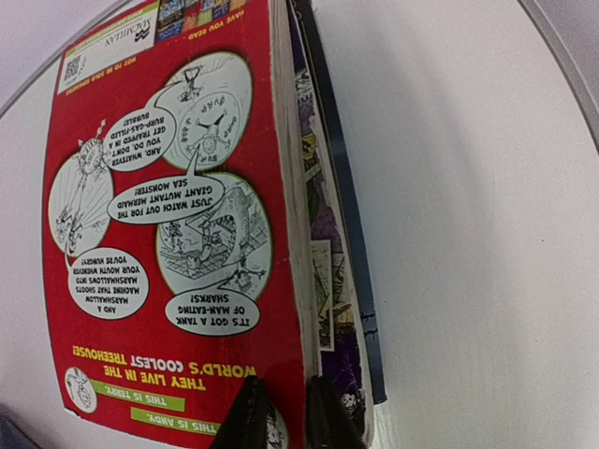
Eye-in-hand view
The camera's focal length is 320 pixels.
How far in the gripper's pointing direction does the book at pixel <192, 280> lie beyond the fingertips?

0.018m

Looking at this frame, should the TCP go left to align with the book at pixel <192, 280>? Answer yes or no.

yes

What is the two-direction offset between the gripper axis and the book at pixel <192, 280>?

left 0.034m, then up 0.029m

